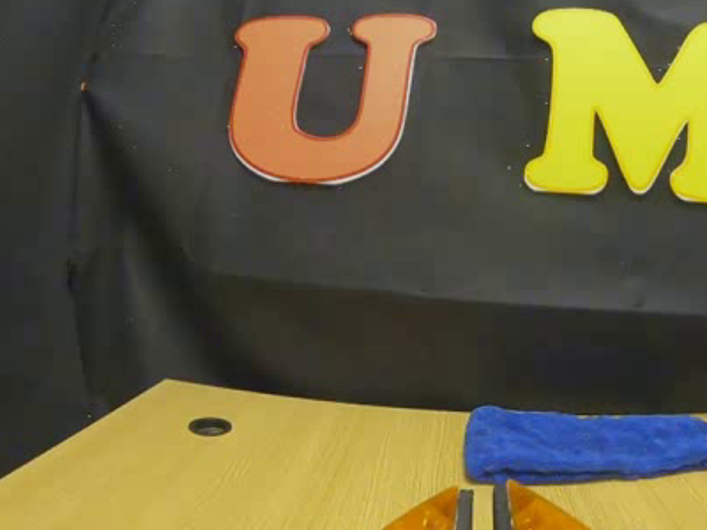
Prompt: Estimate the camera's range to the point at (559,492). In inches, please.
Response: Around 18.9 in.

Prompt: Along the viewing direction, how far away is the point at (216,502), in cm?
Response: 47.3 cm.

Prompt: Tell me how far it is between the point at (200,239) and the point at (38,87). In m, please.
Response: Looks like 0.414 m.

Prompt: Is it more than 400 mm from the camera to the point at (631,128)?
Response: Yes

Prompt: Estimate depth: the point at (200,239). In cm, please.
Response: It's 81.5 cm away.

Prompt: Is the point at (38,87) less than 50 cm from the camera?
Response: No

